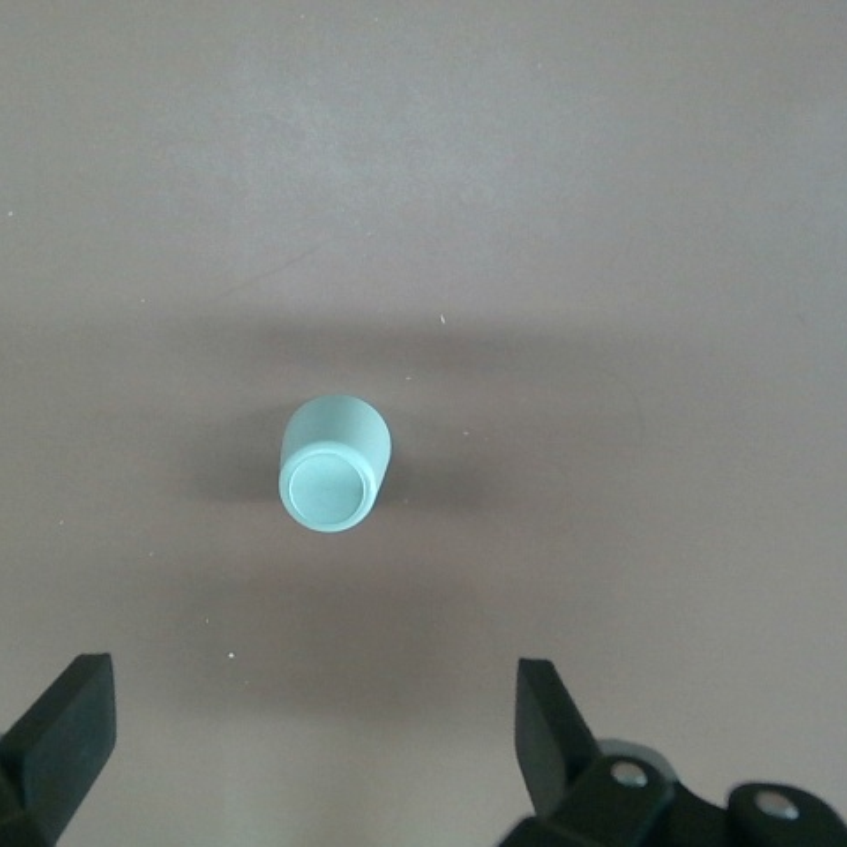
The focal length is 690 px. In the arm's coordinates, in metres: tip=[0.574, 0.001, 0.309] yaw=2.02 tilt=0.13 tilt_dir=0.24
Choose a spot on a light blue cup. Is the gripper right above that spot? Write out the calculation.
Light blue cup: pixel (337, 440)
Going straight down, the gripper lands at: (358, 413)
Offset right in the picture ≈ -0.011 m
Offset up in the picture ≈ -0.006 m
Picture right, in the arm's axes = (cos(yaw), sin(yaw)) = (cos(2.02), sin(2.02)) = (-0.434, 0.901)
Picture up, in the arm's axes = (-sin(yaw), cos(yaw)) = (-0.901, -0.434)
Move = offset right × picture right + offset up × picture up = -0.011 × (-0.434, 0.901) + (-0.006) × (-0.901, -0.434) = (0.010, -0.007) m
Goal = tip + move = (0.574, 0.001) + (0.010, -0.007) = (0.584, -0.006) m
Distance to move = √(0.010² + (-0.007)²) = 0.012 m
Lined up (within 0.02 m)? 0.012 < 0.02, so yes
